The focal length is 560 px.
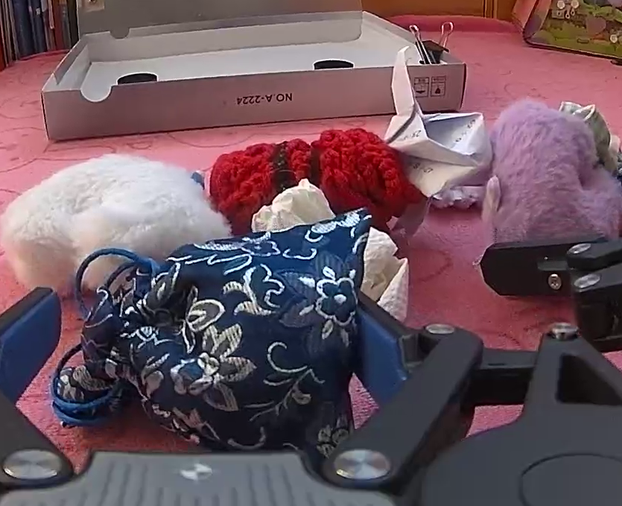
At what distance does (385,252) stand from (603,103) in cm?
35.2

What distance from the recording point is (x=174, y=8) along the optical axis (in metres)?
0.551

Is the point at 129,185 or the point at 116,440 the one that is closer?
the point at 116,440

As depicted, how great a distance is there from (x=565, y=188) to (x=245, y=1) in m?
0.484

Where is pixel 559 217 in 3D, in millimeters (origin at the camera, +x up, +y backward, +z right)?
(10, -190, 92)

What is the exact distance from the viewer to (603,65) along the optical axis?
0.542 metres

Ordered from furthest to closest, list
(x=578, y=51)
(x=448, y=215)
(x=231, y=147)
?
(x=578, y=51) → (x=231, y=147) → (x=448, y=215)

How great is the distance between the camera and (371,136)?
0.754 feet

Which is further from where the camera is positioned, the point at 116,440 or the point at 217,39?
the point at 217,39

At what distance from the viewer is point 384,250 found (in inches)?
7.93

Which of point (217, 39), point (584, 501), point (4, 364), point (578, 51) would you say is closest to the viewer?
point (584, 501)

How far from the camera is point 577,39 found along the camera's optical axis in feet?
1.906

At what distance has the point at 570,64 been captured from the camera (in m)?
0.542

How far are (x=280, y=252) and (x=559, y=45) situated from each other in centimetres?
59.5

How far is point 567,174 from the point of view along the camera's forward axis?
0.193 m

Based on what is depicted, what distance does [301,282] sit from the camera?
0.131 meters

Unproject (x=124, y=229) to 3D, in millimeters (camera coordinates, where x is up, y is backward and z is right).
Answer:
(8, -187, -64)

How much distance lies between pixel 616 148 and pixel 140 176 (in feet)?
0.692

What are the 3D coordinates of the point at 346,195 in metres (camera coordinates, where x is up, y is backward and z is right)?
(0.022, -0.218, 0.014)

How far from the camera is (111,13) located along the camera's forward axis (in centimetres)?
52.7

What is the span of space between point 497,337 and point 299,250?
0.328 feet
